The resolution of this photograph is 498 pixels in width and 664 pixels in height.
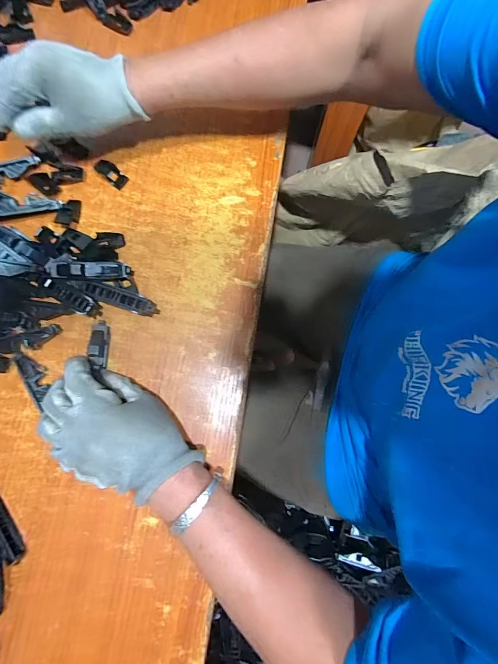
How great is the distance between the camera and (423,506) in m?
0.257

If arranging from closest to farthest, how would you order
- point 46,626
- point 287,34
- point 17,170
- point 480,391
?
point 480,391 < point 287,34 < point 46,626 < point 17,170

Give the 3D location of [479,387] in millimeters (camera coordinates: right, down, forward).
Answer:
(172, 41, 248)

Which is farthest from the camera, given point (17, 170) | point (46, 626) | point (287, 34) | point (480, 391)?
point (17, 170)

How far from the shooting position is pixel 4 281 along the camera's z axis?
342 millimetres

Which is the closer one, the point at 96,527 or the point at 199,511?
the point at 199,511

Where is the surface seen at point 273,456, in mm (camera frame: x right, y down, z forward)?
(32, 164, 443)

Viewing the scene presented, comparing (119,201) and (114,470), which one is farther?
(119,201)

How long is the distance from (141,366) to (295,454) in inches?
9.18

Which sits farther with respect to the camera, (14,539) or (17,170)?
(17,170)

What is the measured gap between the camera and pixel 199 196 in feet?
1.267

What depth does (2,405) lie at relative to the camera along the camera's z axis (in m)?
0.349

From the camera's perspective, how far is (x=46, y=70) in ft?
0.927

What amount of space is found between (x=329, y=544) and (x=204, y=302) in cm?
53.6

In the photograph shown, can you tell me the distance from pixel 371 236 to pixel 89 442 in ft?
1.611

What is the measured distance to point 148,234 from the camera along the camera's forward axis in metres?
0.378

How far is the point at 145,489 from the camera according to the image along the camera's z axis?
0.950 ft

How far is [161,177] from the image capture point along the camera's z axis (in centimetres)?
38.9

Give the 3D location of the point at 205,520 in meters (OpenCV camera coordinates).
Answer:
(-0.037, 0.160, 0.287)

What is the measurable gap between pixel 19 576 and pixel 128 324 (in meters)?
0.261

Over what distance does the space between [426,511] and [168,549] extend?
0.239 meters

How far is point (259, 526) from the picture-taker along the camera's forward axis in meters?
0.304

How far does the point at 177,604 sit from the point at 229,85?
0.496m
